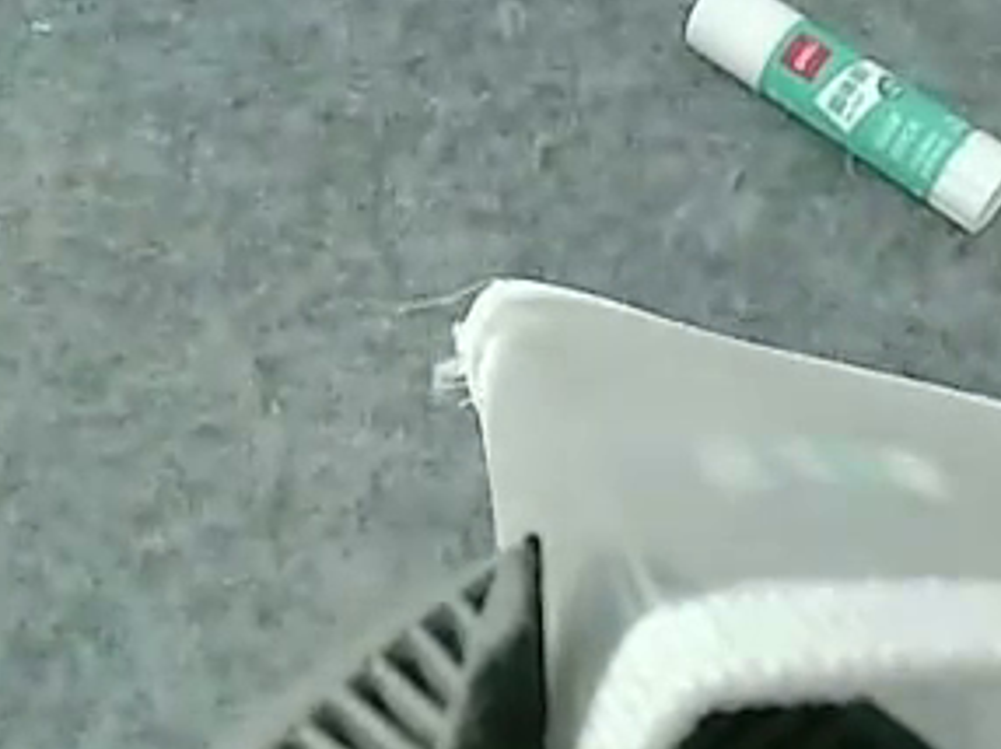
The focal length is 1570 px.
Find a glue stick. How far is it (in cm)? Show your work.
Position in the image: (848, 103)
Edge pixels: (825, 138), (877, 59)
Size in the image = √((877 − 825)² + (138 − 59)²) = 95 px
Actual size ≈ 1.9 cm
Depth = focal length × actual size / size in the image = 1570 × 1.9 / 95 = 31.4 cm
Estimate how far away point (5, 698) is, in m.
0.282
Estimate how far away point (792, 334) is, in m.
0.311
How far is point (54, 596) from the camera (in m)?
0.291
